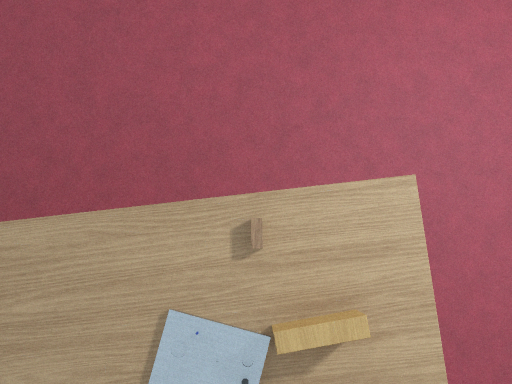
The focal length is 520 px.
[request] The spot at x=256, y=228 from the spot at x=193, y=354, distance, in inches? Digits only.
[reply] 10.1
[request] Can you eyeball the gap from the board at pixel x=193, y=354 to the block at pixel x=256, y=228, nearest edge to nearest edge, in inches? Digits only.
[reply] 5.7
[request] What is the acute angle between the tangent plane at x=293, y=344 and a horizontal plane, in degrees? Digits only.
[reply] 0
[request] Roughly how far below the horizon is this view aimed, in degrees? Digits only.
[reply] 83
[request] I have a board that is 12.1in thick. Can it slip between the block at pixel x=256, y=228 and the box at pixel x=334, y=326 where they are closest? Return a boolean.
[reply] false
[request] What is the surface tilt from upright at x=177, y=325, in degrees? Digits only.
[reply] 90
